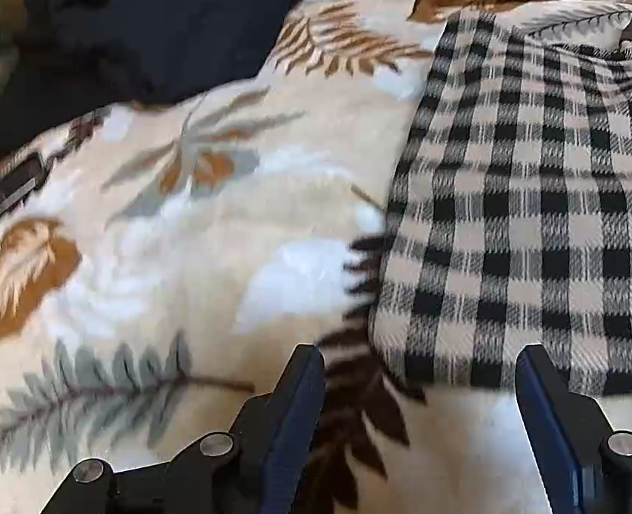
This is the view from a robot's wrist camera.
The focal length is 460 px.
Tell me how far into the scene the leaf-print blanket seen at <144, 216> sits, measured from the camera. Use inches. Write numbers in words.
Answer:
Eleven inches
